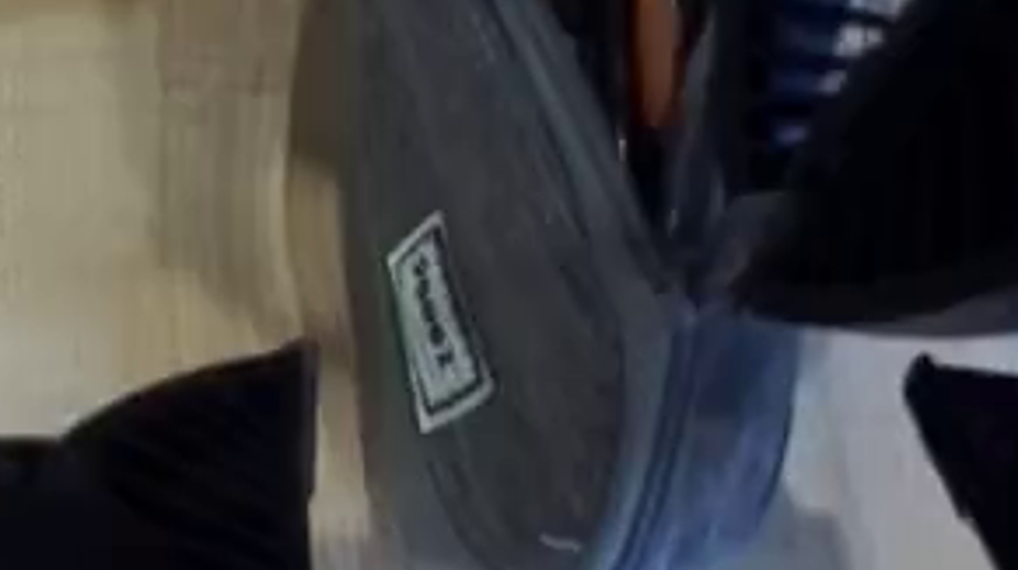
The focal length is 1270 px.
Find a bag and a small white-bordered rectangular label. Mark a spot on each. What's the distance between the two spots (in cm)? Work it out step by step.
Bag: pixel (512, 236), depth ~ 22.7 cm
Small white-bordered rectangular label: pixel (428, 323), depth ~ 24.4 cm
Offset across the image ~ 2.1 cm
Depth offset = 24.4 - 22.7 = 1.7 cm
Total distance = sqrt(offset across the image**2 + depth offset**2) = sqrt(2.1**2 + 1.7**2) = 2.7 cm
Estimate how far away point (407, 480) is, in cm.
28.8
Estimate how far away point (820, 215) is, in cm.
16.3
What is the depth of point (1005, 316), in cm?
14.3
